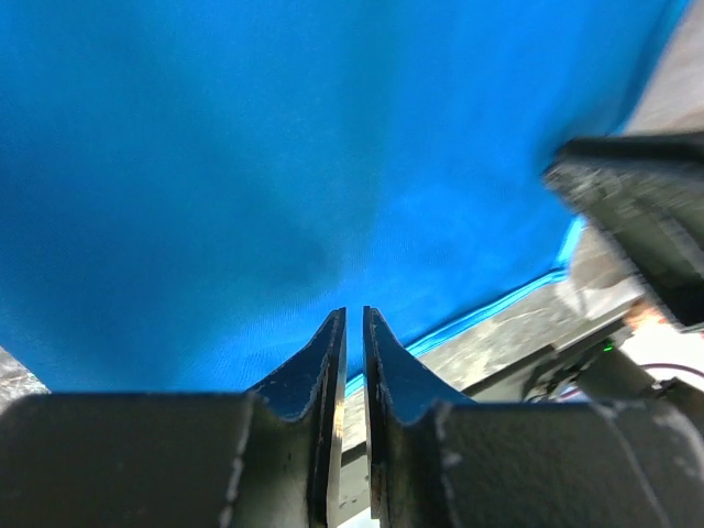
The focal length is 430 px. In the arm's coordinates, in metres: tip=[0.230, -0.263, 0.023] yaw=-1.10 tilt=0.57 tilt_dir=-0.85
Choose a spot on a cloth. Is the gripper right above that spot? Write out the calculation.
Cloth: pixel (228, 171)
Going straight down, the gripper lands at: (328, 288)
Offset right in the image: about -0.026 m
Offset up in the image: about 0.058 m
Image right, in the arm's axes = (cos(yaw), sin(yaw)) = (cos(-1.10), sin(-1.10)) = (0.454, -0.891)
Image up, in the arm's axes = (-sin(yaw), cos(yaw)) = (0.891, 0.454)
Move = offset right * image right + offset up * image up = -0.026 * (0.454, -0.891) + 0.058 * (0.891, 0.454) = (0.040, 0.049) m
New position = tip + move = (0.230, -0.263) + (0.040, 0.049) = (0.270, -0.214) m
Distance to move = sqrt(0.040^2 + 0.049^2) = 0.063 m
Lined up (within 0.02 m)? 0.063 >= 0.02, so no
